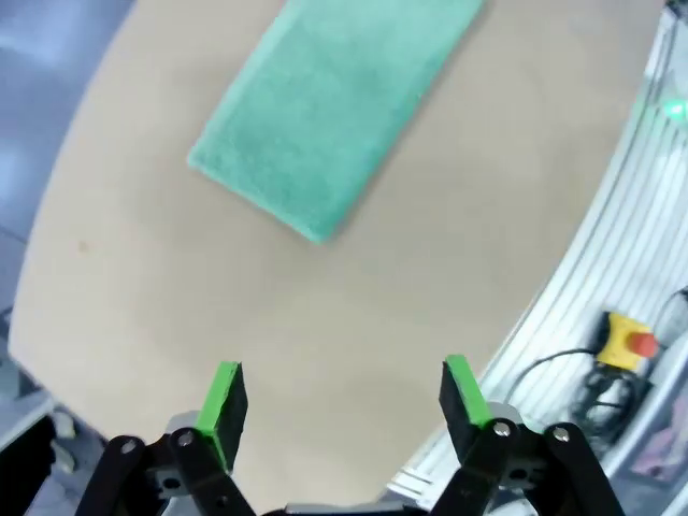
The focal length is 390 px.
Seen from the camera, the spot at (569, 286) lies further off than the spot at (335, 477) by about 8.6 centimetres.
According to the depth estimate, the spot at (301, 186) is 39.5 centimetres from the camera.
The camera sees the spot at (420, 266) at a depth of 40.5 centimetres.
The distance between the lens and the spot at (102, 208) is 40.8 centimetres.
